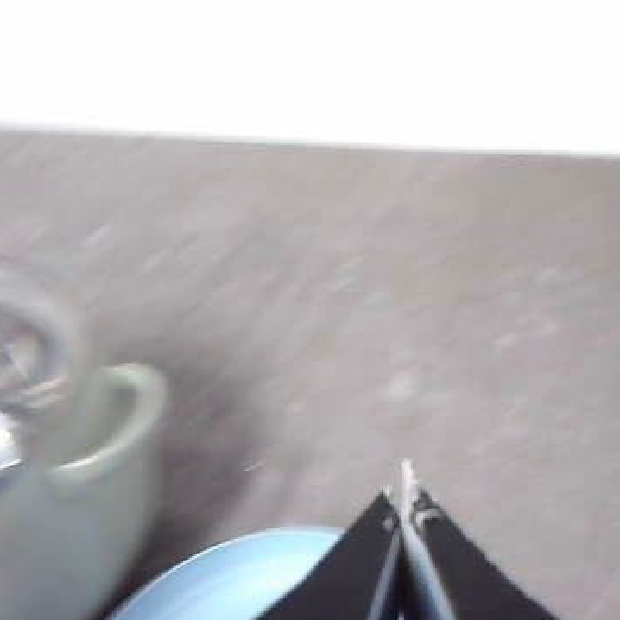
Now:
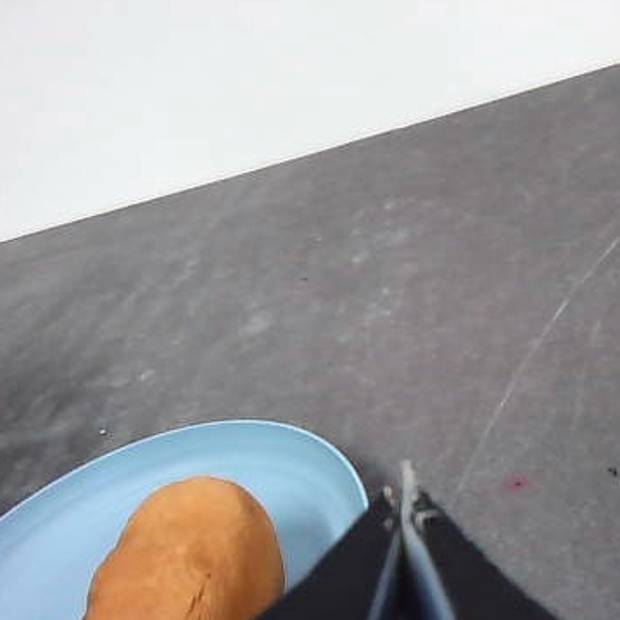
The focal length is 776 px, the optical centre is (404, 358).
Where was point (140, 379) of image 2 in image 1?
[291, 410]
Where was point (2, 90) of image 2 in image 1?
[205, 2]
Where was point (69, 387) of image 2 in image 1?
[228, 389]
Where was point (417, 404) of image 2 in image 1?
[527, 567]
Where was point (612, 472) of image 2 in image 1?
out of view
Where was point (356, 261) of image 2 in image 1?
[503, 344]
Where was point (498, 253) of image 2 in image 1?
out of view
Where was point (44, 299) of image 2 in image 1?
[208, 249]
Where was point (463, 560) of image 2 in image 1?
on the gripper
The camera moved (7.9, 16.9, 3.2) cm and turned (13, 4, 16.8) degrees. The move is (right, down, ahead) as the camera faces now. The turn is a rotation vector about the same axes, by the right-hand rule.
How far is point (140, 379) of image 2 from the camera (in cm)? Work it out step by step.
Match in image 1: (291, 410)
Lens distortion: small
With the camera's turn undone = (291, 410) rotated by (-13, -4, -16.8) degrees = (277, 633)
Shift in y = 633 - 379 = 254 px
Pixels from centre = 633 - 358 = 275 px
Depth = (focal length * move down - pixels from centre * move ahead) / shift = (776 * 16.9 - 275 * 3.2) / 254 = (13114.4 - 880) / 254 = 12234.4 / 254 = 48.2 cm
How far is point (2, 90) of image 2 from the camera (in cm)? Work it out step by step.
Match in image 1: (205, 2)
Lens distortion: small
With the camera's turn undone = (205, 2) rotated by (-13, -4, -16.8) degrees = (95, 265)
Shift in y = 265 - 90 = 175 px
Pixels from centre = 265 - 358 = -93 px
Depth = (focal length * move down - pixels from centre * move ahead) / shift = (776 * 16.9 - (-93) * 3.2) / 175 = (13114.4 - (-297.6)) / 175 = 13412 / 175 = 76.6 cm
